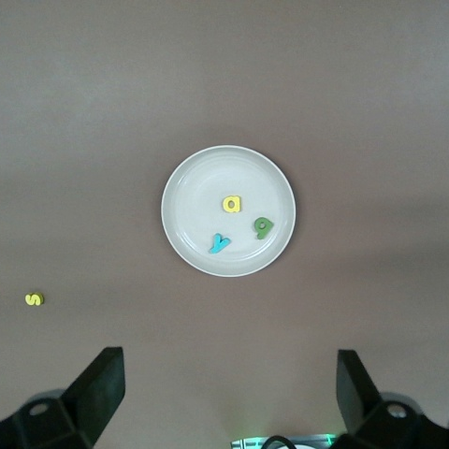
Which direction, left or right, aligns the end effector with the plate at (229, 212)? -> left
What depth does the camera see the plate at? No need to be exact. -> 0.55 m
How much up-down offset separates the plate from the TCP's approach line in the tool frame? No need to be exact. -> up: 0.03 m
